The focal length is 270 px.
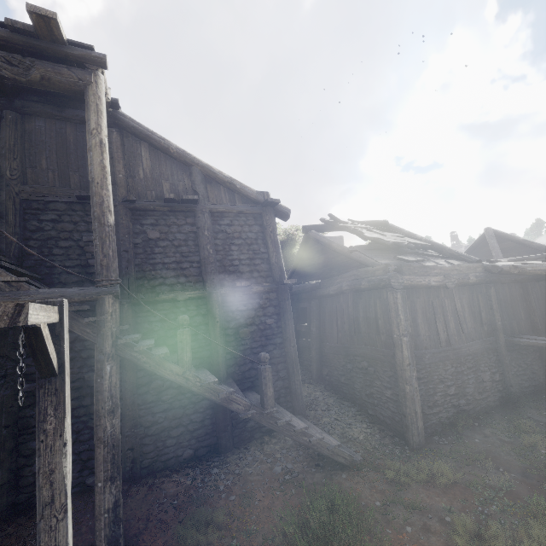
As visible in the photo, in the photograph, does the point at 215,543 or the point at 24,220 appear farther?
the point at 24,220

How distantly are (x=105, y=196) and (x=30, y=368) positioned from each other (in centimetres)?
464

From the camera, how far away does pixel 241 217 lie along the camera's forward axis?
381 inches

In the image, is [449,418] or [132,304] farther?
[449,418]

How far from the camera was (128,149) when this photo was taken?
851 centimetres

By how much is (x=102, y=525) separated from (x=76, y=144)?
9.24 m

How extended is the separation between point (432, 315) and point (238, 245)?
23.3 feet

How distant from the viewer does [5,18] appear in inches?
214

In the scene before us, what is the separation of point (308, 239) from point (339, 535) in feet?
35.7

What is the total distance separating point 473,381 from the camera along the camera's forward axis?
9.51 m

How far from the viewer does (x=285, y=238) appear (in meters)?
18.6

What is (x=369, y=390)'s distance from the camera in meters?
9.66

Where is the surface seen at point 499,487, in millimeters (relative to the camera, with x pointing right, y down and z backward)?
(5179, 4906, -6242)

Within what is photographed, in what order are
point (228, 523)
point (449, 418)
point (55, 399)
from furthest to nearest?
1. point (449, 418)
2. point (228, 523)
3. point (55, 399)

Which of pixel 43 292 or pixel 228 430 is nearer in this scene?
pixel 43 292

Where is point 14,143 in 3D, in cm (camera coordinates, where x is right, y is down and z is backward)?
(-687, -343, -725)

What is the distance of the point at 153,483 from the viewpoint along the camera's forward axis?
6.96 metres

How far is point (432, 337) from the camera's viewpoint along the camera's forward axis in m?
9.21

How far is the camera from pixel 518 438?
8.00 metres

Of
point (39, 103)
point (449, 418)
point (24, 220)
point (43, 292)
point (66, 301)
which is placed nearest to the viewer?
point (66, 301)

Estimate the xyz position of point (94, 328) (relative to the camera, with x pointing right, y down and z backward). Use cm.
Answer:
(-362, 111, -553)

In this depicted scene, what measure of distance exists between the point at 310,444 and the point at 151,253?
6.90 meters

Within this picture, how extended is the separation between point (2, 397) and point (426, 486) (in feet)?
33.0
